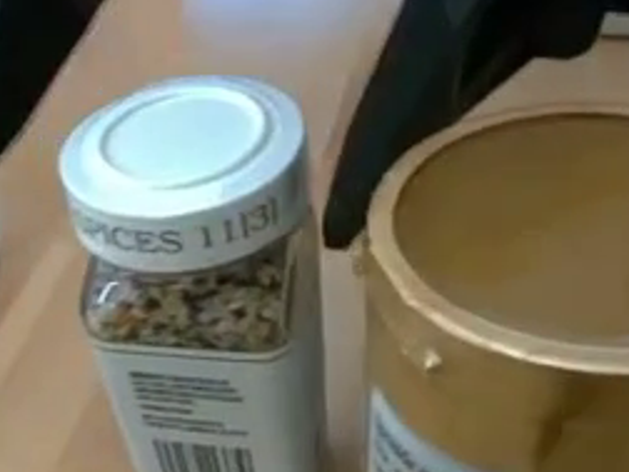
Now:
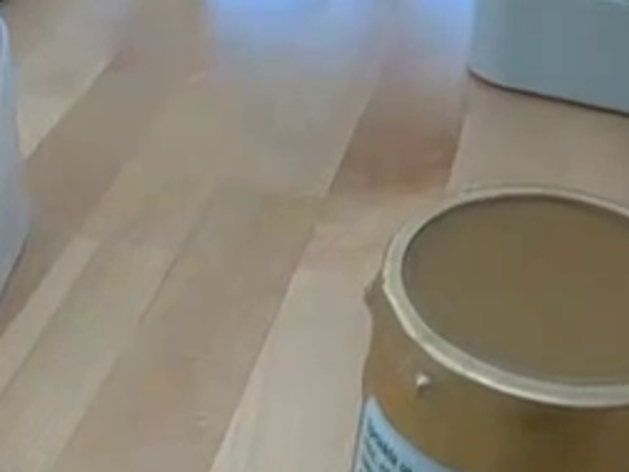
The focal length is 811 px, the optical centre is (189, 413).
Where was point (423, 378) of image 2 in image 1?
[433, 357]
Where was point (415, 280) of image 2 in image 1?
[413, 235]
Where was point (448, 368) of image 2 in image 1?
[464, 341]
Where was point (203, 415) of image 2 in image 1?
hidden
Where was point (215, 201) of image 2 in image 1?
hidden
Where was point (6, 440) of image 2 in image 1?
out of view
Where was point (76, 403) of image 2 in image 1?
[61, 425]
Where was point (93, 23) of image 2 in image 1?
hidden
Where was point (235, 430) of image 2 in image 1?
hidden
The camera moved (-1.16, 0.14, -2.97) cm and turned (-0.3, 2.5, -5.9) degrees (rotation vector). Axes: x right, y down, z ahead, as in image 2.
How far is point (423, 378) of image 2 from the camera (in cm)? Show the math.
Match in image 1: (433, 357)
Lens distortion: small
Without the rotation = (433, 357) rotated by (0.3, -2.5, 5.9) degrees = (400, 377)
Shift in x = 400 − 423 = -23 px
Pixels from centre = 400 − 189 = 211 px
Depth = (focal length × move right − pixels from centre × move ahead) / shift = (811 × (-1.16) − 211 × (-2.97)) / (-23) = (-940.76 − (-626.67)) / (-23) = -314.09 / (-23) = 13.7 cm
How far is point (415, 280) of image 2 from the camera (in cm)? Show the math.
Match in image 1: (413, 235)
Lens distortion: small
Without the rotation = (413, 235) rotated by (0.3, -2.5, 5.9) degrees = (393, 255)
Shift in y = 255 − 280 = -25 px
Pixels from centre = 255 − 413 = -158 px
Depth = (focal length × move down − pixels from centre × move ahead) / shift = (811 × 0.14 − (-158) × (-2.97)) / (-25) = (113.54 − 469.26) / (-25) = -355.72 / (-25) = 14.2 cm
